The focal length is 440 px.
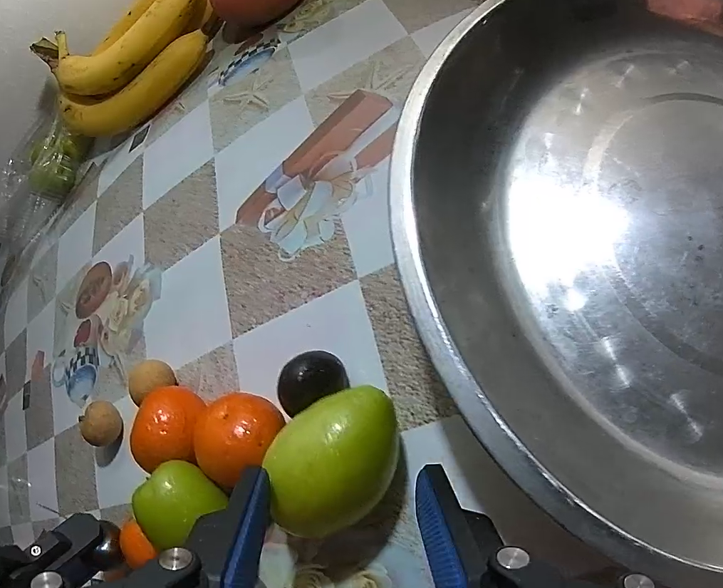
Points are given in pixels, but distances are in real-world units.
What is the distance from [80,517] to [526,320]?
21.5cm

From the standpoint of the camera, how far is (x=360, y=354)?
0.529 feet

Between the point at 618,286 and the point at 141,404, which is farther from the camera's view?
the point at 141,404

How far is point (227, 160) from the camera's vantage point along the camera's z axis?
0.239m

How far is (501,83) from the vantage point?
15.4 cm

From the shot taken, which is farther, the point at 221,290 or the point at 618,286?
the point at 221,290

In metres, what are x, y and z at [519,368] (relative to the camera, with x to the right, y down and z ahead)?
(0.046, 0.020, 0.120)

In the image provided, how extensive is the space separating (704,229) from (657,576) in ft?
0.365

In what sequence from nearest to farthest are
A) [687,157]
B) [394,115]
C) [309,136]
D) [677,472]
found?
[677,472]
[687,157]
[394,115]
[309,136]

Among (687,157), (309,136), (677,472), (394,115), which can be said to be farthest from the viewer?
(309,136)

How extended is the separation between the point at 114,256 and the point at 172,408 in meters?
0.165

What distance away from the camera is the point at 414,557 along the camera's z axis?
0.413ft

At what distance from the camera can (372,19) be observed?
0.735 feet

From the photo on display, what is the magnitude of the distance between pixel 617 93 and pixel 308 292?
0.157 m

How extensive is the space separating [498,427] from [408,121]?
0.340 feet

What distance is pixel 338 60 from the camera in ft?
0.733

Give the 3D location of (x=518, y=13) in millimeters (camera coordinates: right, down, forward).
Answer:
(65, -118, 145)

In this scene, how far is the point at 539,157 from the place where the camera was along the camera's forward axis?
15.2 centimetres

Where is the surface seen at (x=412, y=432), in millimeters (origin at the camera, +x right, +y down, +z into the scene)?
(18, 47, 143)

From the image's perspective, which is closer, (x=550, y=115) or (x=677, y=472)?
(x=677, y=472)

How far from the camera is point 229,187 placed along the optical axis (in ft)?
0.751

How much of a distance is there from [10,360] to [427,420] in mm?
428

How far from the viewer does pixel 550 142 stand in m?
0.152
